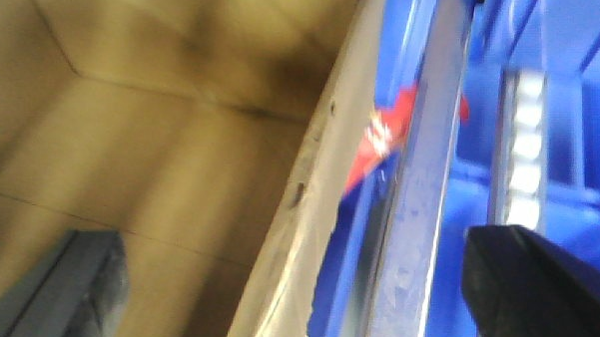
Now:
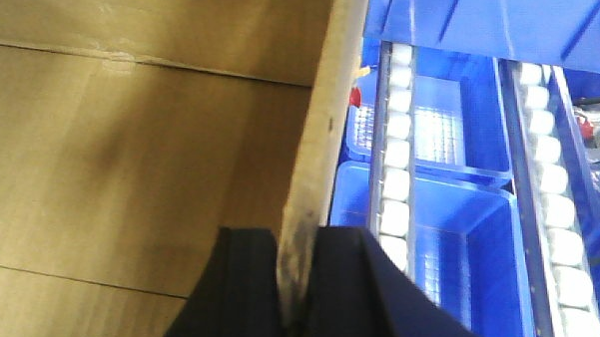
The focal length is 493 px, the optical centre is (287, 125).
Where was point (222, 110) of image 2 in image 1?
hidden
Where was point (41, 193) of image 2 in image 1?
hidden
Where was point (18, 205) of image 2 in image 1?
hidden
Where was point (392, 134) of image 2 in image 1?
[515, 186]
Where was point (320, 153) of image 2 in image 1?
moved
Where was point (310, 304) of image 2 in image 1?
on the gripper
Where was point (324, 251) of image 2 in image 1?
on the gripper
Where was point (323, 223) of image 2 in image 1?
on the gripper
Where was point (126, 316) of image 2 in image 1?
out of view
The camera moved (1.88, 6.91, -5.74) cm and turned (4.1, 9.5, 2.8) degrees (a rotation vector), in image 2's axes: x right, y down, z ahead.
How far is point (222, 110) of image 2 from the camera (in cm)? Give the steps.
Same point in image 1: hidden, so can't triangulate
Estimated depth ≈ 31.9 cm
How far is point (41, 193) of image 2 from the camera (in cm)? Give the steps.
Same point in image 1: hidden, so can't triangulate
Estimated depth ≈ 29.5 cm
